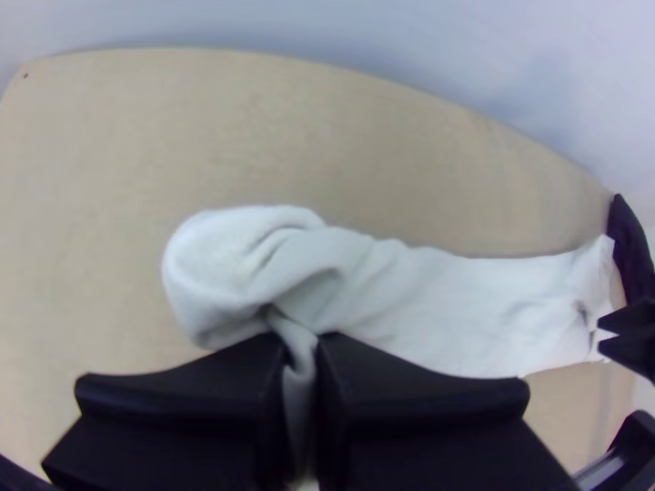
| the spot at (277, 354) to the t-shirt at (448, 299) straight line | 9 in |
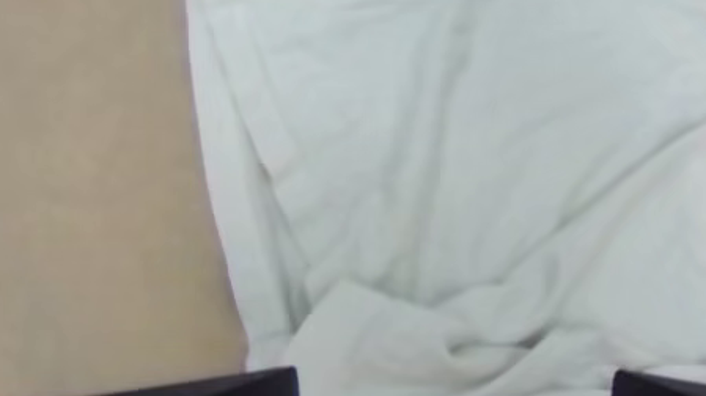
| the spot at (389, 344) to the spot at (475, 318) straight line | 2 in |
